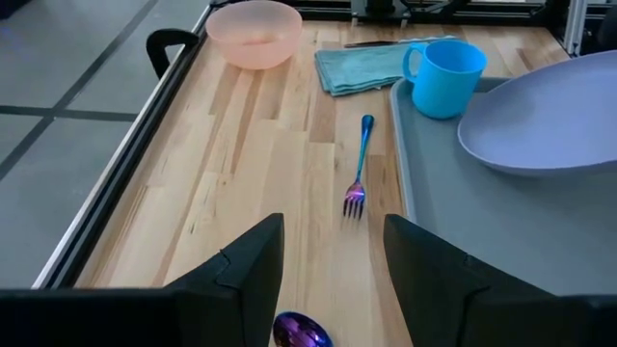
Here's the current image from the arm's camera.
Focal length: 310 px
Horizontal direction for moving the handle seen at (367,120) to the lavender plate seen at (538,128)? (left/right)
Options: left | right
right
Going sideways, which direction moves the gripper toward the blue cup: right or left?
Options: left | right
right
After a forward step of 60 cm, would the gripper's fingertips sit short of the lavender plate seen at (538,128)?
Options: No | Yes
No
